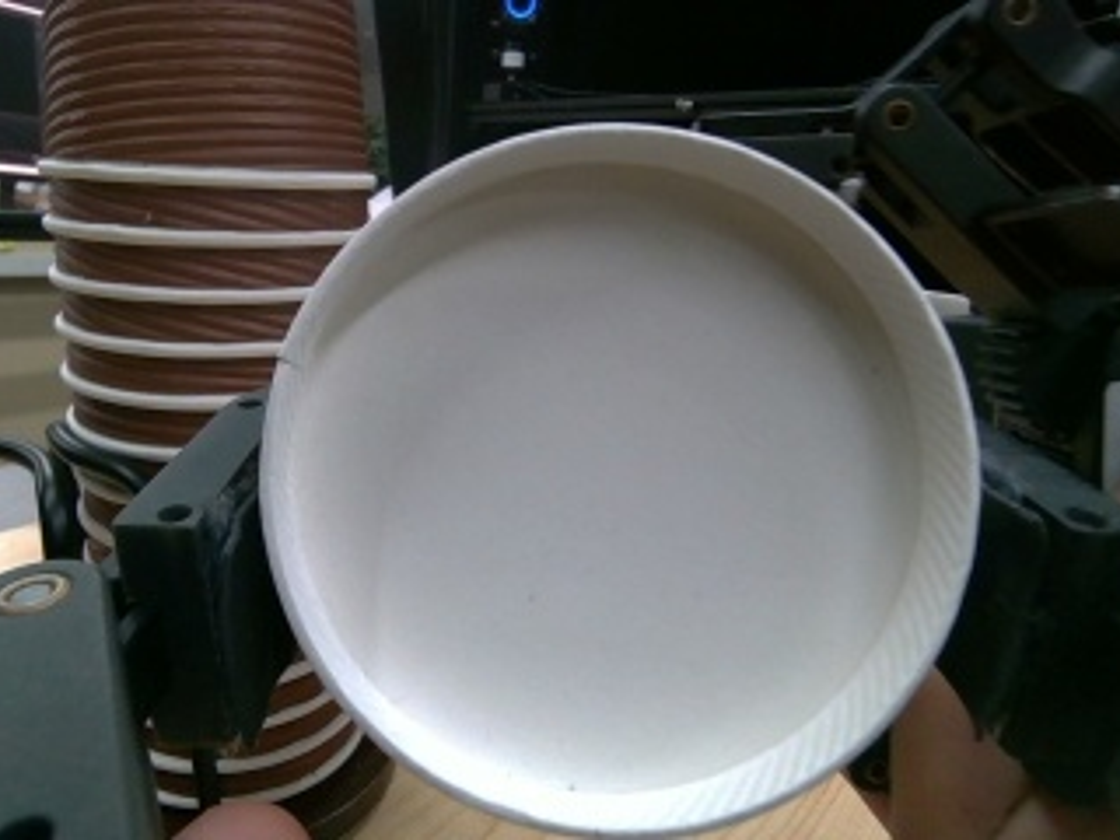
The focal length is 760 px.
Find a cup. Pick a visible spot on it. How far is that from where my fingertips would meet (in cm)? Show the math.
Where the fingertips would meet: at (575, 434), depth ≈ 11.2 cm
Cup: at (621, 474), depth ≈ 8.4 cm
Ahead = object depth − fingertip depth = 8.4 − 11.2 = -2.8 cm
Right of the fingertips ≈ 0.3 cm
Down from the fingertips ≈ 0.4 cm
Distance = √(ahead² + right² + down²) = √((-2.8)² + 0.3² + 0.4²) = 2.8 cm
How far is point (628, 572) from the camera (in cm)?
8.3
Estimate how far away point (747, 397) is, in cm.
8.4
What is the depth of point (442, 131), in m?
1.397
